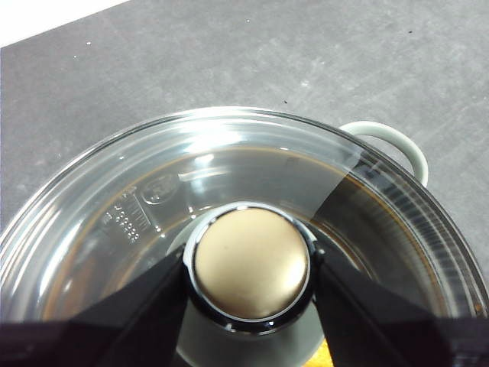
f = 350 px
If a radar at the camera scanned the scene, which of the lid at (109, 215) or the round knob would give the shorter echo delay?
[A] the lid
[B] the round knob
[B] the round knob
Would shifting the lid to the right, in the camera's view, reduce its clearance from the round knob?
[A] yes
[B] no
[A] yes
A robot must reject the incorrect claim about distance to the camera. Which does it reject: the round knob is nearer or the lid is nearer?
[A] the round knob is nearer
[B] the lid is nearer
[B] the lid is nearer
If the lid slid sideways at a constant speed, which way, left or right, would get it out of the photo later?
[A] right
[B] left
[A] right
